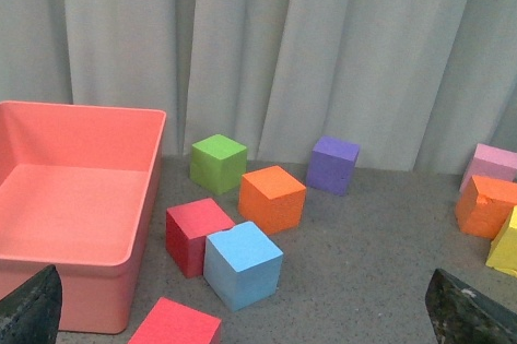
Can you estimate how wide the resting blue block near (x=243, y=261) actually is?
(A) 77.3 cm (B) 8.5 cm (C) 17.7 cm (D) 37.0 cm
B
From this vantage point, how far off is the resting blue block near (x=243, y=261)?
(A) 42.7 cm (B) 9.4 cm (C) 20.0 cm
A
